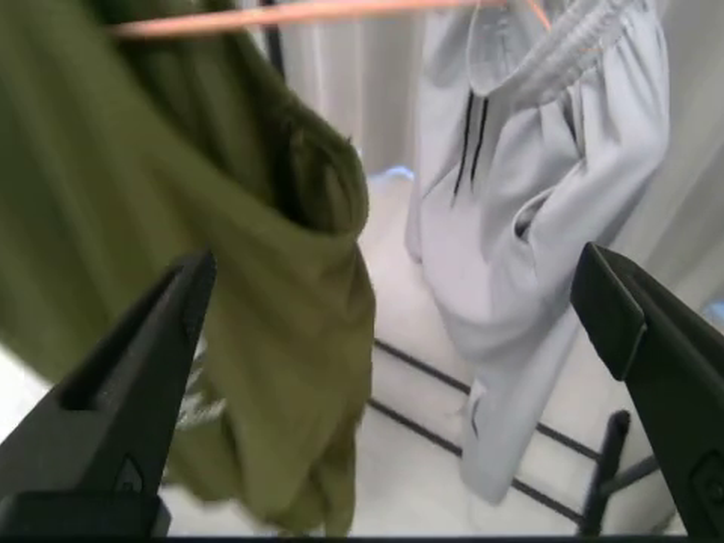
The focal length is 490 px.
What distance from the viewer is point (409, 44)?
1288mm

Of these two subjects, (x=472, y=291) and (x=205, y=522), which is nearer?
(x=472, y=291)

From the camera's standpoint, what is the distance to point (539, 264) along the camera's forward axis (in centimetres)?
42.8

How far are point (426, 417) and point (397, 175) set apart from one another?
82.6cm

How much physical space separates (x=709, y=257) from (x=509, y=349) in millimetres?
870

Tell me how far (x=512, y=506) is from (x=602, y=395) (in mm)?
356

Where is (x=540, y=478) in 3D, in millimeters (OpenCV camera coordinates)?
(388, 451, 1056)

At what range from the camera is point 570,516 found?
39.60 inches

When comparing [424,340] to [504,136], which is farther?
[424,340]

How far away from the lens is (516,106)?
16.45 inches

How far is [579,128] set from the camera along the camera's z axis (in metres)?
0.37

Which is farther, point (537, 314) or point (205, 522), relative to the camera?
point (205, 522)

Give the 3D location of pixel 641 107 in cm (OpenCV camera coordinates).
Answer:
(18.5, -10.8, 32.1)

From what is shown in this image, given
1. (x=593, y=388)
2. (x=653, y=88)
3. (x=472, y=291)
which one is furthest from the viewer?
(x=593, y=388)

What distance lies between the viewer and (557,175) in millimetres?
421

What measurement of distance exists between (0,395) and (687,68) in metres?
1.67

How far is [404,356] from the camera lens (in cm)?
122.8

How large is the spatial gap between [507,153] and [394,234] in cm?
102.4

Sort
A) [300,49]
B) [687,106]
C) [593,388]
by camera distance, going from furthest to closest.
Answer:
[300,49] → [593,388] → [687,106]

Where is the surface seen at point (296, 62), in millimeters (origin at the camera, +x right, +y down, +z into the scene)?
(-210, -667, 1545)

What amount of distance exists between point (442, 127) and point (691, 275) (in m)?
0.94

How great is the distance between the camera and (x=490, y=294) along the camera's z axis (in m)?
0.55

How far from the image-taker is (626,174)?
13.11 inches
